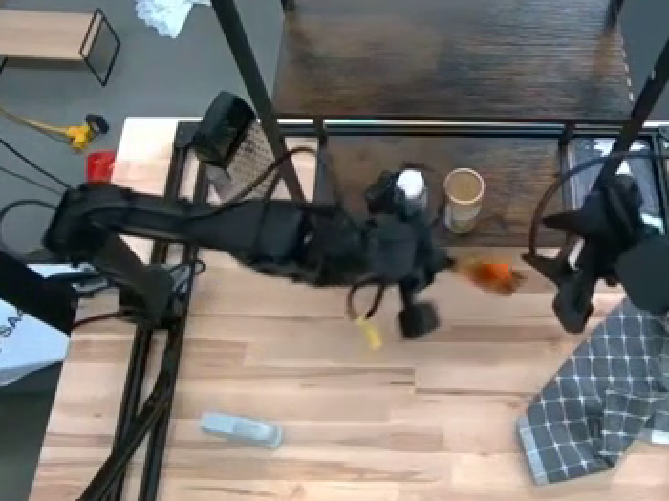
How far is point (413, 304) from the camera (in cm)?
68.7
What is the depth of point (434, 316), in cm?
68.9
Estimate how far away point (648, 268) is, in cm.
51.7
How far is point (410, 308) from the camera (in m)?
0.69
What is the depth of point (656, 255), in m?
0.51
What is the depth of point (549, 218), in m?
0.70
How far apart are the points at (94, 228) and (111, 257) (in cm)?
15.1
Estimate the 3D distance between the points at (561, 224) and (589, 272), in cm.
8.4
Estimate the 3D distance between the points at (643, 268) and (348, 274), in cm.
27.6
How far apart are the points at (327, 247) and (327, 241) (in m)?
0.007
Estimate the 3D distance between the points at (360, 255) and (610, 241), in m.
0.24
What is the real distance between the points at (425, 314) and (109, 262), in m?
0.40
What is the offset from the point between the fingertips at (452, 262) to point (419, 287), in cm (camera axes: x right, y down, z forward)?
-4.2, 2.6, -6.2
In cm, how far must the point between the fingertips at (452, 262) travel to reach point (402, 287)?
10.0
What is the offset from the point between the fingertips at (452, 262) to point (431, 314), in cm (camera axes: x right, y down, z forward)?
-2.9, 5.2, -10.0
